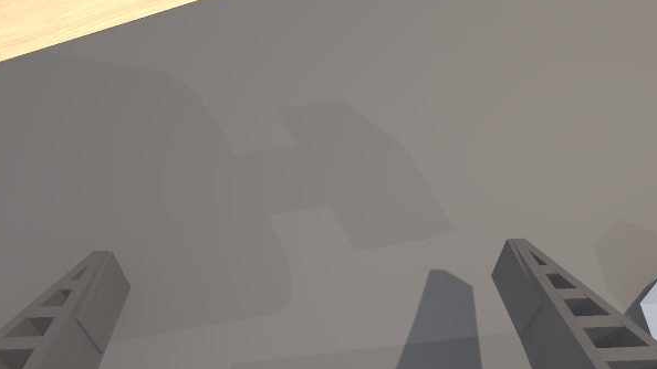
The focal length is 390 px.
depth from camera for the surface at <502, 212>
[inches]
5.4 in from the camera.
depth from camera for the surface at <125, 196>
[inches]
4.9 in from the camera.
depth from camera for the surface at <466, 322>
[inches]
5.0 in from the camera.
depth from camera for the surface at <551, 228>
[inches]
5.4 in from the camera.
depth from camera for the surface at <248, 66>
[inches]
5.5 in from the camera.
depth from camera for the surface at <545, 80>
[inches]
6.0 in from the camera.
